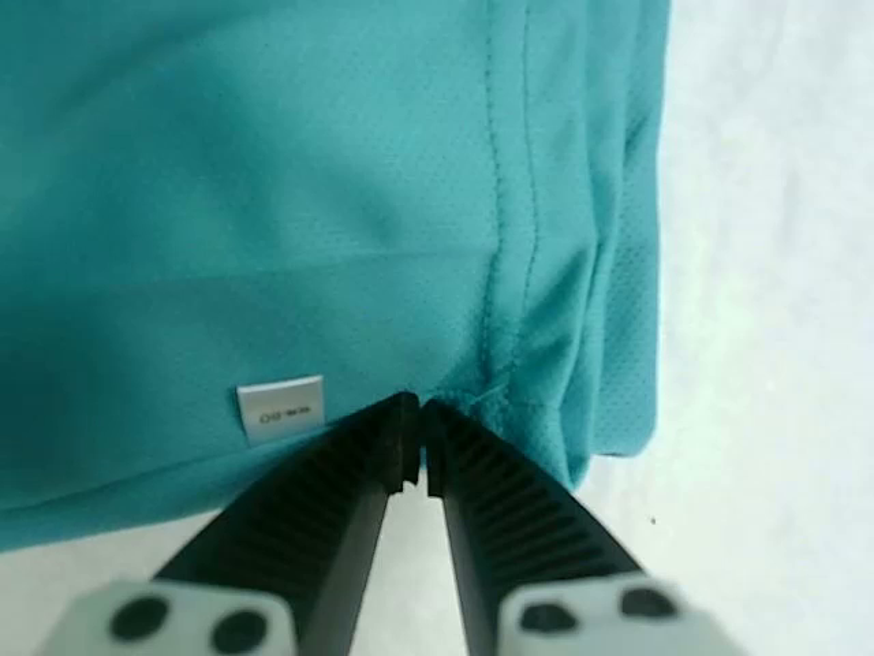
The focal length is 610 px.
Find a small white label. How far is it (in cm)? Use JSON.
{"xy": [283, 407], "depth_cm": 12.3}
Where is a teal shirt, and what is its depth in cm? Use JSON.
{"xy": [302, 205], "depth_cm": 11.1}
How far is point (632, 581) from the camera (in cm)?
7.9
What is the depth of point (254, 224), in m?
0.111
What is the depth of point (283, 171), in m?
0.109
